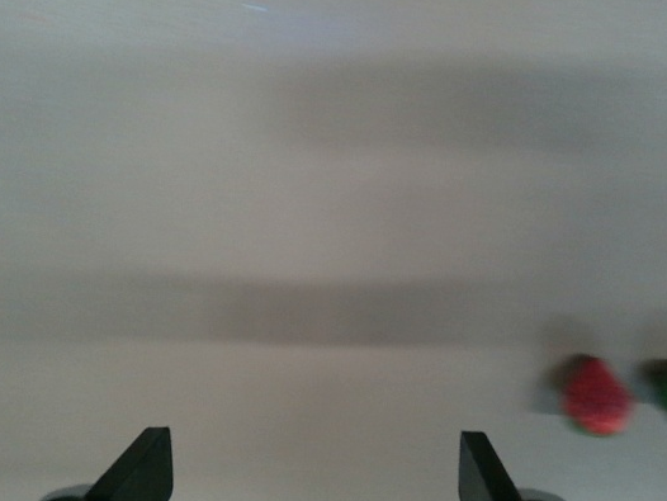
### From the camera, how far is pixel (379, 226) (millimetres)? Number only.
224

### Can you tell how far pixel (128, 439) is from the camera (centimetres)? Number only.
27.3

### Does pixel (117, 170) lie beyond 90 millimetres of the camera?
yep

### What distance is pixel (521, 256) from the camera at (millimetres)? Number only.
230

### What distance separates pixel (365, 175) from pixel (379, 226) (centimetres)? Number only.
2.4

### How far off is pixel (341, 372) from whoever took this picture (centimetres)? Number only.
25.5

